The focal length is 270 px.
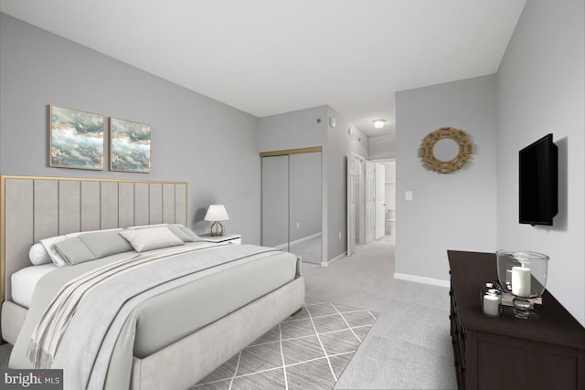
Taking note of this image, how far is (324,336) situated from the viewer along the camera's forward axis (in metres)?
2.26

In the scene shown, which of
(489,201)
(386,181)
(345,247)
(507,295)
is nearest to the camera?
(507,295)

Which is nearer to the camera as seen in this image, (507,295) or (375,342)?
(507,295)

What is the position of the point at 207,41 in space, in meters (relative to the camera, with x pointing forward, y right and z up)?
(2.69, -0.84, 1.51)

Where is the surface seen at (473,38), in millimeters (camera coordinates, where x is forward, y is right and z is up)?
(2611, 1729, 1497)

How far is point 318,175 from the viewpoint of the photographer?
4648 mm

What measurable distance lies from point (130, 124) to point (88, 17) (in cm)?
110

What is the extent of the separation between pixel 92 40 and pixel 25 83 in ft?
2.37

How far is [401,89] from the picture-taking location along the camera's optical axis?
3.84 metres

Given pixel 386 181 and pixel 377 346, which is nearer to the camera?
pixel 377 346

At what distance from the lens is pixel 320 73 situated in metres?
3.39

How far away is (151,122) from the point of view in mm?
3432

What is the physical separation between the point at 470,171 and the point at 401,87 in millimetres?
1430

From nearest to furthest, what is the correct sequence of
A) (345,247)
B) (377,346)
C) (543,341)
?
(543,341) → (377,346) → (345,247)

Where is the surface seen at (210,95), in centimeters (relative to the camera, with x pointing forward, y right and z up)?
(414, -124, 151)

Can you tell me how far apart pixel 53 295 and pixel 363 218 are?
554cm

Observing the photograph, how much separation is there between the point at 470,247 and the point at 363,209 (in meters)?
2.92

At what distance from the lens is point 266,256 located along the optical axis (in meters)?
2.44

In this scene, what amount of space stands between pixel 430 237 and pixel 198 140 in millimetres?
3551

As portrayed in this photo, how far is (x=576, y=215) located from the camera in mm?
1307

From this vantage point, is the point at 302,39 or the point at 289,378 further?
the point at 302,39

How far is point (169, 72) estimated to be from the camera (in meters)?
3.38

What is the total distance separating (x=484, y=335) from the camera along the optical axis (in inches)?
41.1
